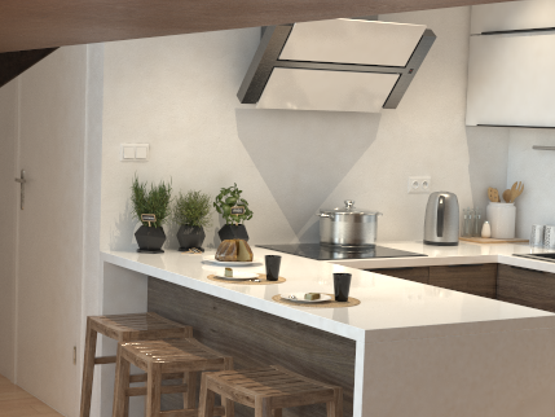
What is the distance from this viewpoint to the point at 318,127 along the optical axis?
566 cm

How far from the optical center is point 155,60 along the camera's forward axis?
16.9ft

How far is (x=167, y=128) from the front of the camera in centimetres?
522

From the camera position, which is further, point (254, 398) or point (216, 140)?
point (216, 140)

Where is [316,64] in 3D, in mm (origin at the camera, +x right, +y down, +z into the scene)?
(177, -666, 5327)

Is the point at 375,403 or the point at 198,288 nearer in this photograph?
the point at 375,403

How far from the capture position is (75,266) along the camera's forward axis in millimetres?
5332

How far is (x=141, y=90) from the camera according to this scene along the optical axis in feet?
16.8

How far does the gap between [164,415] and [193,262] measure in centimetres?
93

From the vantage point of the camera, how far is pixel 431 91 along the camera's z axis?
6.02 m

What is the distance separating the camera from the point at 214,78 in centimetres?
532

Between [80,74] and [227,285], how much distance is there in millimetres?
1555

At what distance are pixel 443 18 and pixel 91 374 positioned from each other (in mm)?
2627

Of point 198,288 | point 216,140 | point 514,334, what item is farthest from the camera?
point 216,140

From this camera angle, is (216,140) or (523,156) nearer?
(216,140)

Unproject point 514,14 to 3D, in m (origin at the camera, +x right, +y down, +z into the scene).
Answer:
(1.18, -0.97, 5.84)

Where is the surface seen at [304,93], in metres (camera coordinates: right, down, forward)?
(0.13, -0.54, 5.44)

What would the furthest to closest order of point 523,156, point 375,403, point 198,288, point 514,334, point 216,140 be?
point 523,156, point 216,140, point 198,288, point 514,334, point 375,403

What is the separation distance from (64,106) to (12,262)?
1.10 metres

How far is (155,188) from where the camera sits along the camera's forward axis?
515cm

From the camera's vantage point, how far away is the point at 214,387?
382 centimetres

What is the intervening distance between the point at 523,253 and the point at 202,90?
1.75 m

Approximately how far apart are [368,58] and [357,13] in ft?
16.5
